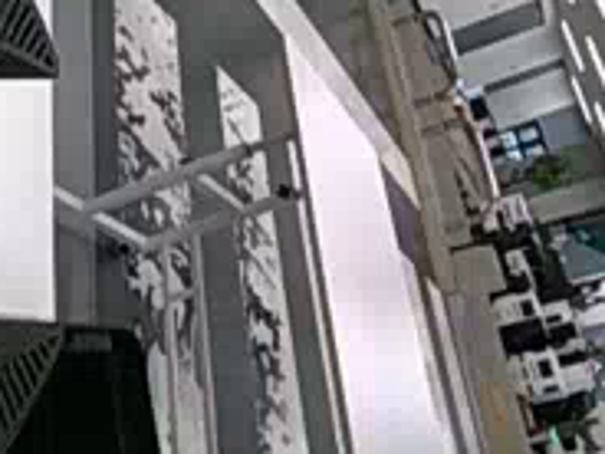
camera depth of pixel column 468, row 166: 341.1in
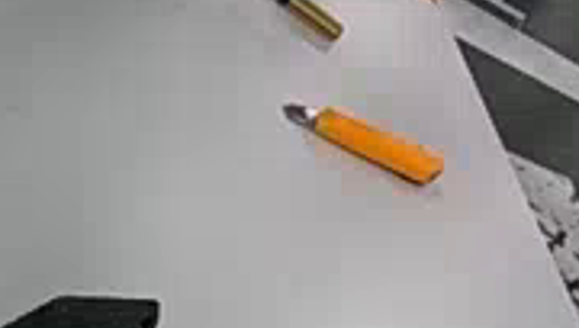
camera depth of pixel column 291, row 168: 21.1in
